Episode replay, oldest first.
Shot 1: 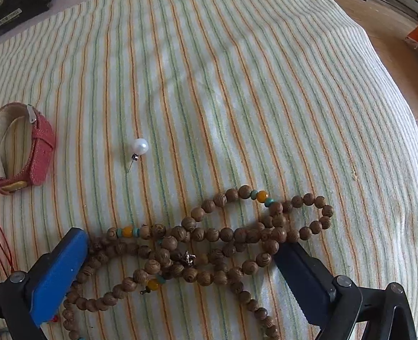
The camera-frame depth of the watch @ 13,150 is 4.3 in.
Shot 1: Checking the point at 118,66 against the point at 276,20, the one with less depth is the point at 118,66.
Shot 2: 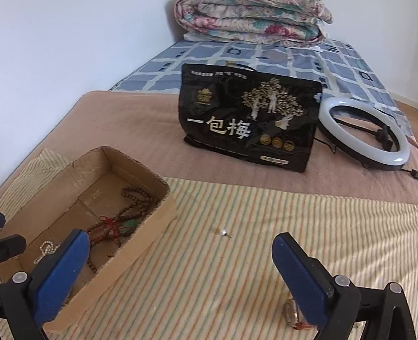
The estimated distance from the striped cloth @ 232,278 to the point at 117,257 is 5.4 in.
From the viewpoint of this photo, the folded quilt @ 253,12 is 32.7 in away.
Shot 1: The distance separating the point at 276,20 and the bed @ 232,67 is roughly 3.1 in.
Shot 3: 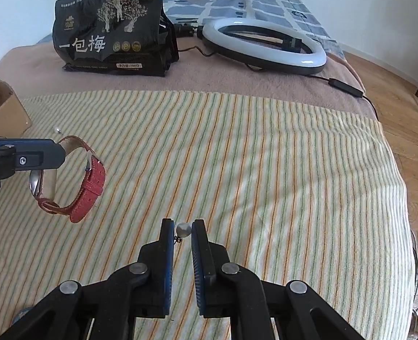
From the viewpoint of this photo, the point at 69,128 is 9.8 in away.
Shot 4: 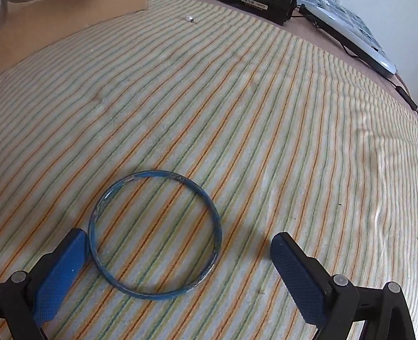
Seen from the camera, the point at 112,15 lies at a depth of 8.4 in.
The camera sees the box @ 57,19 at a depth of 6.2 in.
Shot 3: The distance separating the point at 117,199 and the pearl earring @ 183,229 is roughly 4.0 in.
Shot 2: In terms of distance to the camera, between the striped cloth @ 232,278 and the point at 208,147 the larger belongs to the point at 208,147.
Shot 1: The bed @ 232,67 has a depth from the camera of 5.4 in.
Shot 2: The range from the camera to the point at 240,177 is 14.4 in.
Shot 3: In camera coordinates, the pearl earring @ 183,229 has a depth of 4.9 in.
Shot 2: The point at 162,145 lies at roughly 17.0 in from the camera.
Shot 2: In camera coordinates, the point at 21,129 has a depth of 16.3 in.
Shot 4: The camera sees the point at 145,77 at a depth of 6.5 in.
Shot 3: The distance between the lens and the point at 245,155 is 9.0 in.
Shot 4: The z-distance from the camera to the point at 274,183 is 5.6 in.
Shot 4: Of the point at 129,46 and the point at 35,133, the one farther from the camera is the point at 129,46.
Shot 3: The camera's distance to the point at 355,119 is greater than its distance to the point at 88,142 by 1.5 in.
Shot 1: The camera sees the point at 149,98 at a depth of 5.0 in.
